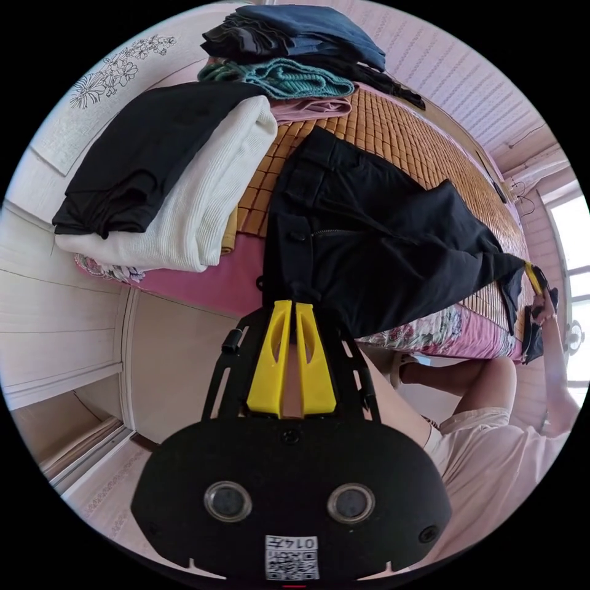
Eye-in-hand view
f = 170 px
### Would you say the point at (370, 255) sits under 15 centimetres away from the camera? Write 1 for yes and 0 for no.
0

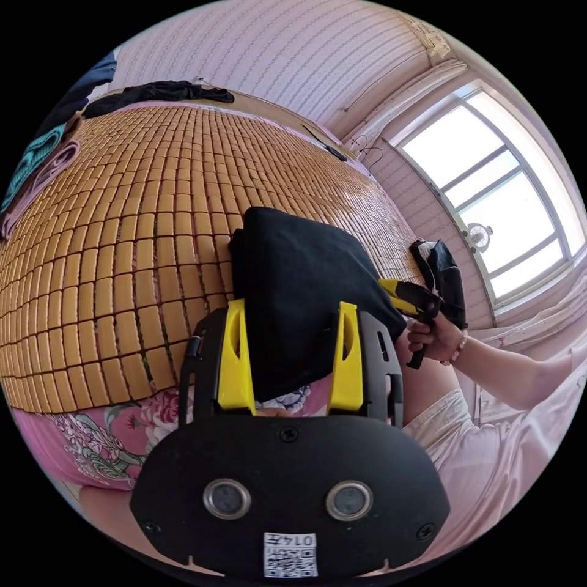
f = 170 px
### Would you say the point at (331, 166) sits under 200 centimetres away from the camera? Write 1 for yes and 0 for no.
1

